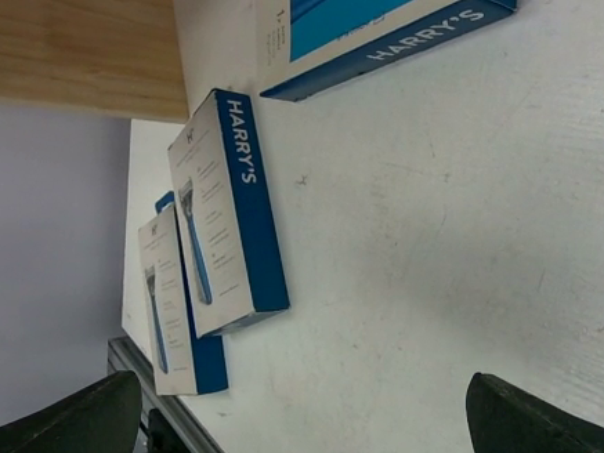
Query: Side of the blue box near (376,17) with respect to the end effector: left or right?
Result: right
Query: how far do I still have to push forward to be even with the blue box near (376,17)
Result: around 225 mm
